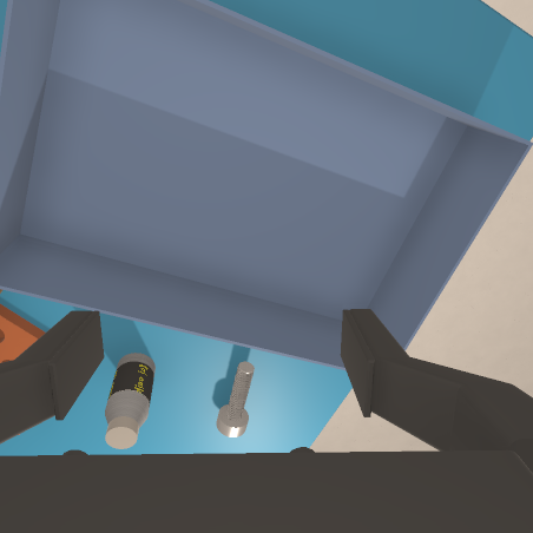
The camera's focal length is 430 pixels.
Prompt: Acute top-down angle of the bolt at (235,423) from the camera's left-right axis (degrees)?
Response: 77

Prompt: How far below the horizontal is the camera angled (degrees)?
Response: 61

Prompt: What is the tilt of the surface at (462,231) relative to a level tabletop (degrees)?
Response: 90

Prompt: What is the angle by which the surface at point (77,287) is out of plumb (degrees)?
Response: 0

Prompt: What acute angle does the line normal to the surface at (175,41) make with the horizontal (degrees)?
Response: 90

